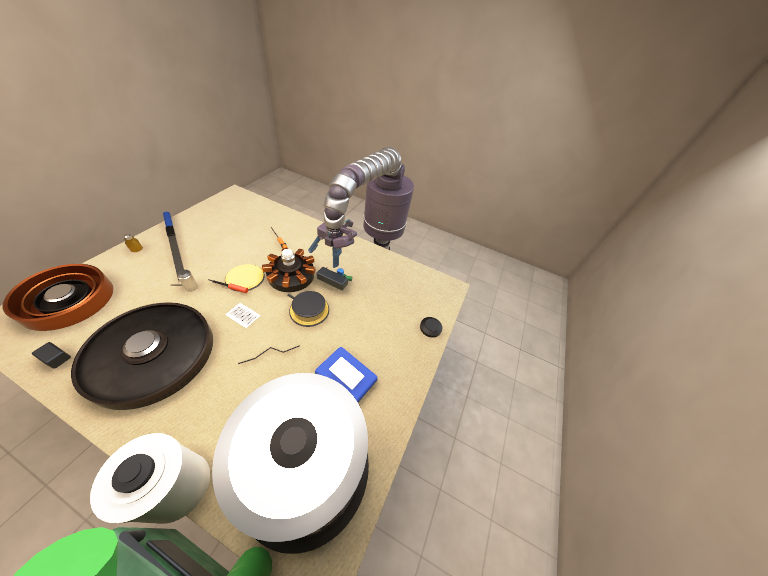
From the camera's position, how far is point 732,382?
1.03 m

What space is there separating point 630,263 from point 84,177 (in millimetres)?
3925

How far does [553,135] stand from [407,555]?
2935mm

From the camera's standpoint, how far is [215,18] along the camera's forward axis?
2322 mm

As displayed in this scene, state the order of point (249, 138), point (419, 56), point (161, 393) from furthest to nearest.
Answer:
point (249, 138)
point (419, 56)
point (161, 393)

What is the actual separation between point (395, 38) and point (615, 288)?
2580 mm

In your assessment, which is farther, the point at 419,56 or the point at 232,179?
the point at 232,179

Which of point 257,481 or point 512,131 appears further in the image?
point 512,131

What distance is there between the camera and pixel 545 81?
2.04 meters

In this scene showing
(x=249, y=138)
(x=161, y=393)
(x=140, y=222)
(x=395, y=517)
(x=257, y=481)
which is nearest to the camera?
(x=257, y=481)

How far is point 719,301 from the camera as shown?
4.002 feet

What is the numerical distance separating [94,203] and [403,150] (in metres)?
2.59

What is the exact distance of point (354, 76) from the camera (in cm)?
259.4

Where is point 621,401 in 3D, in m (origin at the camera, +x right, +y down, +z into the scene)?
(1.273, 0.609, 1.504)

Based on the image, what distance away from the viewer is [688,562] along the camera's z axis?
923 millimetres

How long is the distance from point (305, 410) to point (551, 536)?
5.559 ft

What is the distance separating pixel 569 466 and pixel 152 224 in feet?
12.15

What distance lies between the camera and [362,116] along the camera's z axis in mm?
2799

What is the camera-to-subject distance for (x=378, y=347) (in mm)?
1284

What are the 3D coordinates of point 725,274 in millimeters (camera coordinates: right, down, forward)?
(1520, -60, 1248)

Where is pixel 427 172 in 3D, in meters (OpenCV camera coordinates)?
(0.445, -1.182, 2.872)

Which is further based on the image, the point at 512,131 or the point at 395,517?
the point at 512,131

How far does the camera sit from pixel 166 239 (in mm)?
1561
